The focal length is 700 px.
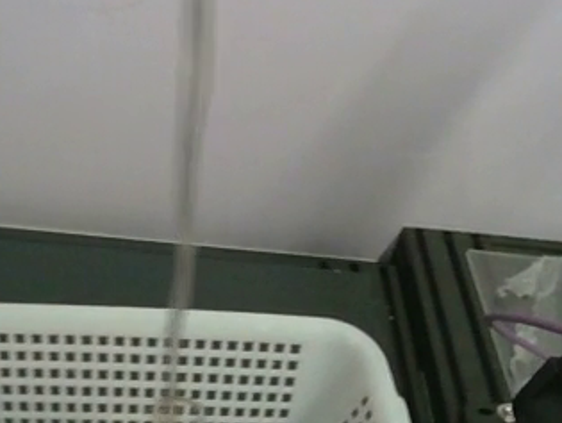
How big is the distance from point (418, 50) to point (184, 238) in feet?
0.938

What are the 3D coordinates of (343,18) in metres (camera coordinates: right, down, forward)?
(0.049, -0.154, 0.571)

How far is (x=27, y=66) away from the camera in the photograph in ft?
1.919

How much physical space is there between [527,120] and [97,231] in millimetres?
421

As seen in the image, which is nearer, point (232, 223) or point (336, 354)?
point (336, 354)

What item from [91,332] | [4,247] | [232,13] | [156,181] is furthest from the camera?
[156,181]

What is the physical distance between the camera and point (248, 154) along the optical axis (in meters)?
0.650

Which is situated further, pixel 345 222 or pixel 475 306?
pixel 345 222

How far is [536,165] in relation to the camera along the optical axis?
67.2cm

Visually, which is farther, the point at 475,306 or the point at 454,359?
the point at 475,306

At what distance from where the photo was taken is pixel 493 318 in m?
0.630

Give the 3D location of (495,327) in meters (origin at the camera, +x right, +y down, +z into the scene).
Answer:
(0.187, 0.102, 0.624)

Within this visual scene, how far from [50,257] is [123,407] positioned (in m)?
0.208

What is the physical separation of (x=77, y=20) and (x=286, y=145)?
0.692 ft

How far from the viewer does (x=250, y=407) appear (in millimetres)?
477

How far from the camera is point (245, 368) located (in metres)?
0.462

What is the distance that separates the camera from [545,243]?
28.62 inches

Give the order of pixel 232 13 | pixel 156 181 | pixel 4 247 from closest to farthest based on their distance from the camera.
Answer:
pixel 232 13 < pixel 4 247 < pixel 156 181

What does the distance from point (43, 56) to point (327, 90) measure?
0.792 ft

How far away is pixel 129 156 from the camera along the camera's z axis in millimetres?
646

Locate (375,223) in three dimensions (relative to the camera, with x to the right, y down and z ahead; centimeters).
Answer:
(9.4, 1.3, 71.1)

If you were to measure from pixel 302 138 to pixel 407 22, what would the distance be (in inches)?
5.33

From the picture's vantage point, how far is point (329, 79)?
0.605m
